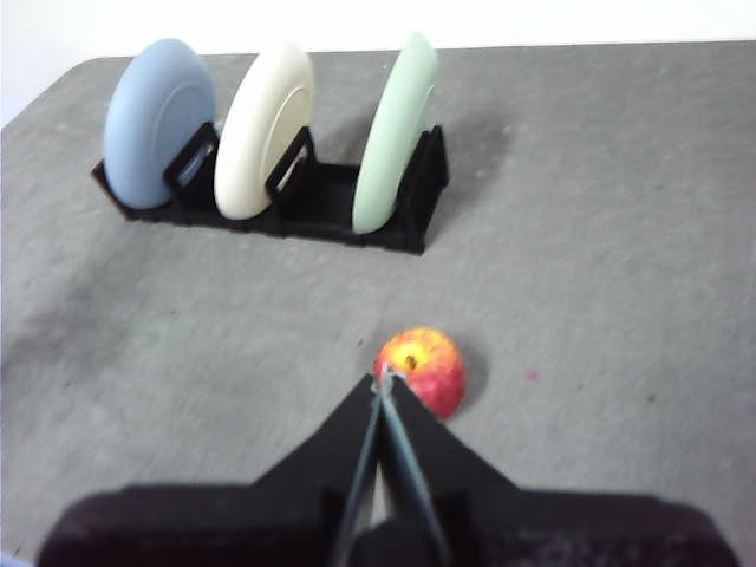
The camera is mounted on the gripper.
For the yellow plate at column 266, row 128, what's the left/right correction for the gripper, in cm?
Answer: left by 11.3 centimeters
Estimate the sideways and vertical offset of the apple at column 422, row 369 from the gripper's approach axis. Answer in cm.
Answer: right by 2.7 centimeters, down by 13.5 centimeters
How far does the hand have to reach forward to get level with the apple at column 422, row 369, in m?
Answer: ~0.236 meters
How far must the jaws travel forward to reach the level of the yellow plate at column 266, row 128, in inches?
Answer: ~15.9 inches
